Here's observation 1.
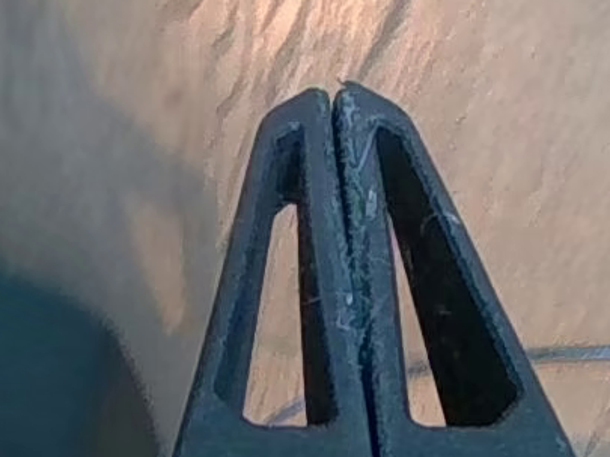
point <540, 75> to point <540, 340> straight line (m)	0.189
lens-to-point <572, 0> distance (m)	0.433
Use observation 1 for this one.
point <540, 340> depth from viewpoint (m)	0.586
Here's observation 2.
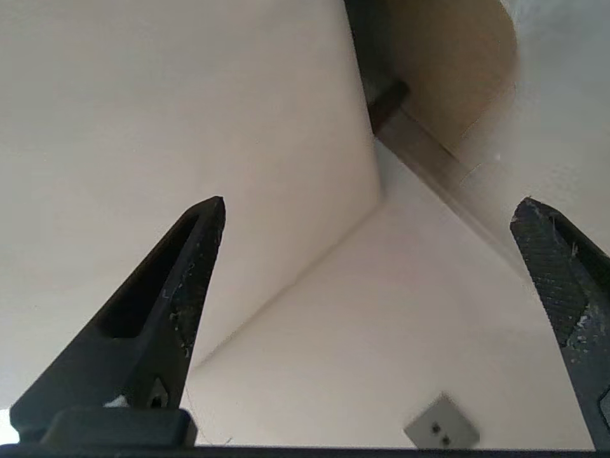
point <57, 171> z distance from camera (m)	0.292
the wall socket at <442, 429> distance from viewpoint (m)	0.639
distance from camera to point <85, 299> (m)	0.419
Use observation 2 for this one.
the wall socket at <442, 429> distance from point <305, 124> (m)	0.530
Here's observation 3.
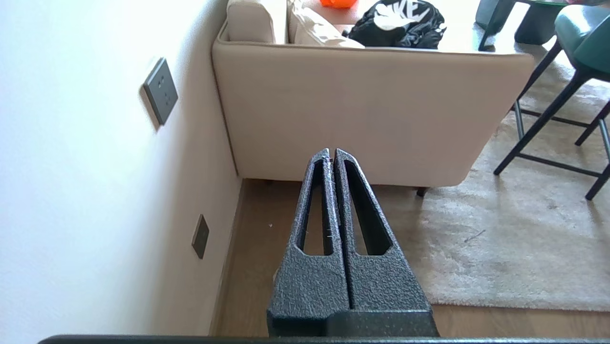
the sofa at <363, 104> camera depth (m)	0.886
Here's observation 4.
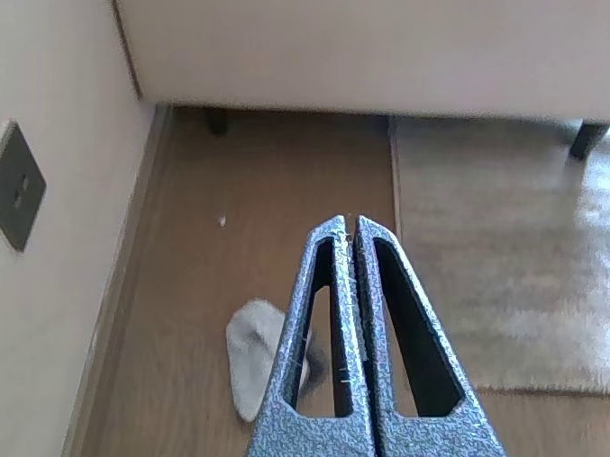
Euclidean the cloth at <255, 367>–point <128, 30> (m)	0.484
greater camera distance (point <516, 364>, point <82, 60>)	point <516, 364>
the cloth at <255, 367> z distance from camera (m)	0.758
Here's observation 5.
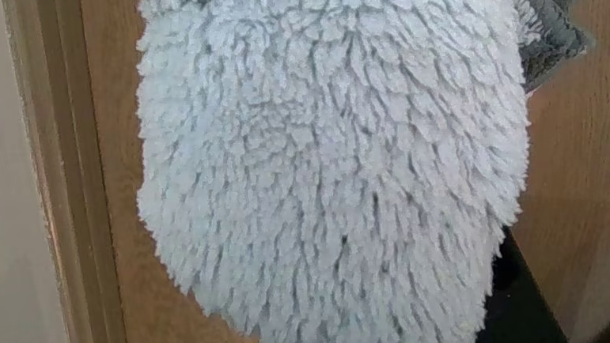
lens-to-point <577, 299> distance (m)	0.529
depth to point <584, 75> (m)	0.434
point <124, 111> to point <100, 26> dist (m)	0.077
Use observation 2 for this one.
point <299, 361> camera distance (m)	0.735
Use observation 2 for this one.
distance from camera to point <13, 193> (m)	0.285
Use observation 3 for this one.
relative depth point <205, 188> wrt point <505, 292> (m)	-0.260
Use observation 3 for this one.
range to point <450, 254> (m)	1.149
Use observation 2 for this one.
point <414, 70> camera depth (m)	0.660
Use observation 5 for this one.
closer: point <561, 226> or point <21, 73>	point <21, 73>
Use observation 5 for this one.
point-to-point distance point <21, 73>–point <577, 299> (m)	0.560
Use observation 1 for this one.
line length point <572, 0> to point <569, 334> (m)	0.224
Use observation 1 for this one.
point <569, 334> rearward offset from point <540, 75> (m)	0.122
